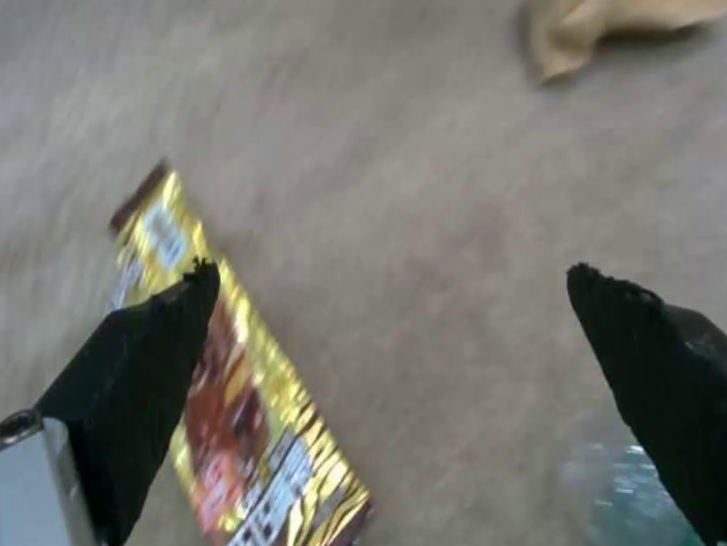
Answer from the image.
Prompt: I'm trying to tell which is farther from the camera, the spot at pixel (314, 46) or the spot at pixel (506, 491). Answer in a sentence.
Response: Comparing the spot at pixel (314, 46) with the spot at pixel (506, 491), the object at greater depth is the spot at pixel (314, 46).

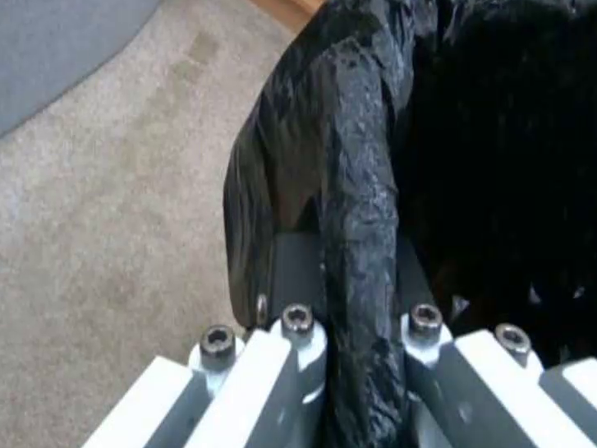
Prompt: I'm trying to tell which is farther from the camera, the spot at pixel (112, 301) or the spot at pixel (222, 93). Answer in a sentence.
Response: Comparing the spot at pixel (112, 301) with the spot at pixel (222, 93), the object at greater depth is the spot at pixel (222, 93).

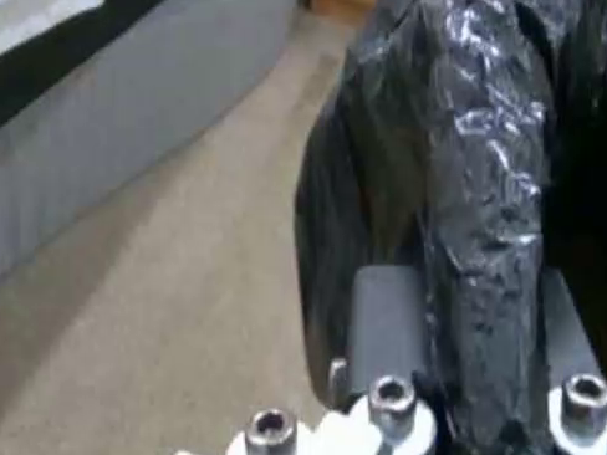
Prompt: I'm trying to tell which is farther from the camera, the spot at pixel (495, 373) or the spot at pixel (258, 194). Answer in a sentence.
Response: Comparing the spot at pixel (495, 373) with the spot at pixel (258, 194), the object at greater depth is the spot at pixel (258, 194).

